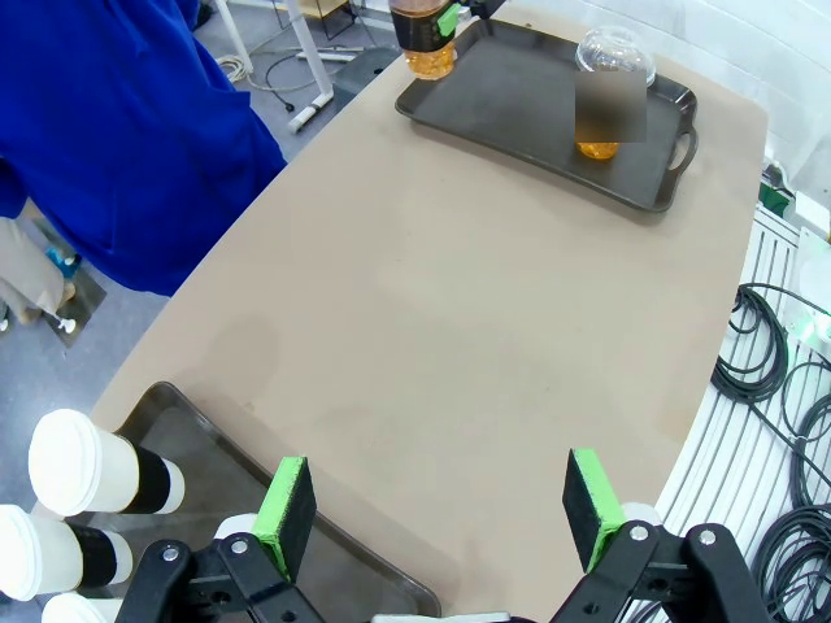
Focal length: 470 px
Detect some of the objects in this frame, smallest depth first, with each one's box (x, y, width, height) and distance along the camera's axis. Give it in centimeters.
1. white paper cup: [29, 409, 155, 108], 29.2 cm
2. dark gray tray: [75, 383, 365, 240], 39.6 cm
3. coiled black cable: [783, 395, 48, 114], 47.3 cm
4. coiled black cable: [710, 286, 78, 119], 56.0 cm
5. dark gray tray: [396, 19, 301, 193], 63.0 cm

